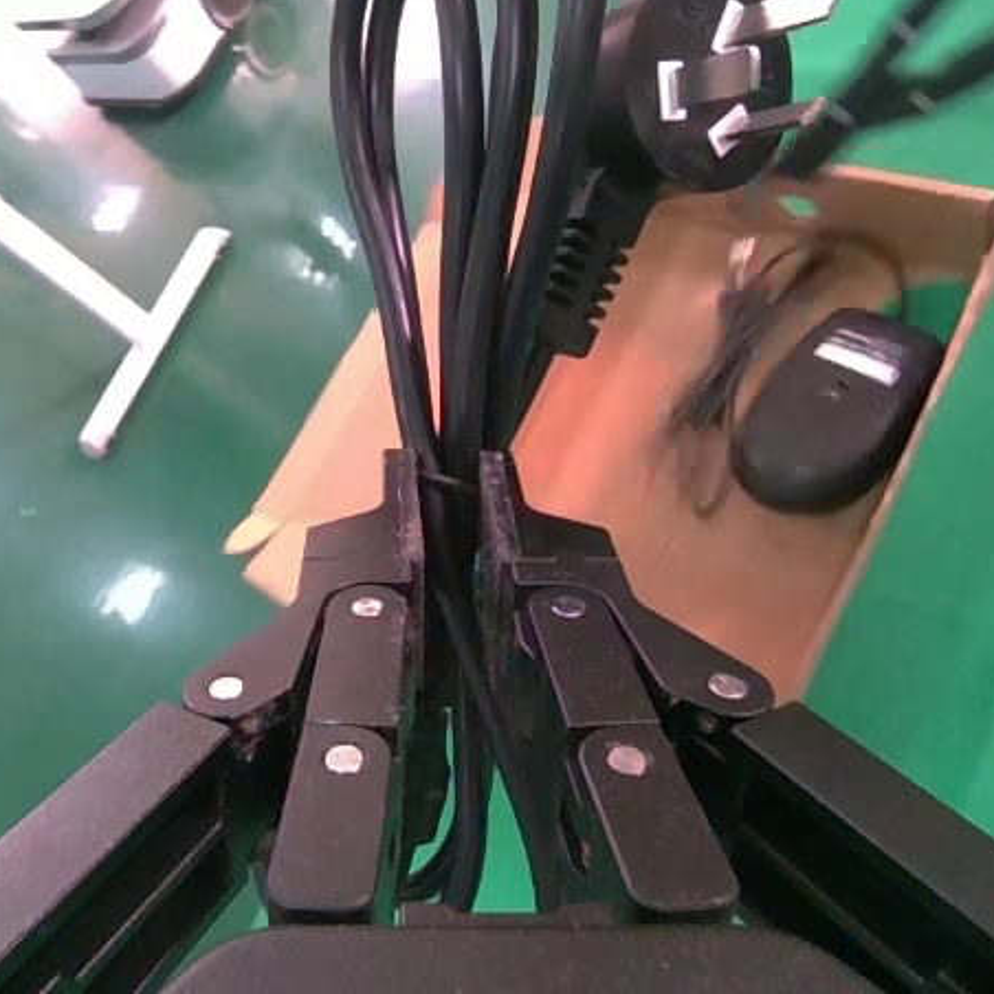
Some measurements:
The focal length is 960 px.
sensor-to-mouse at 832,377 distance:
16 inches.
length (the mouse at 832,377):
4 inches.
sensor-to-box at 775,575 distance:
16 inches.
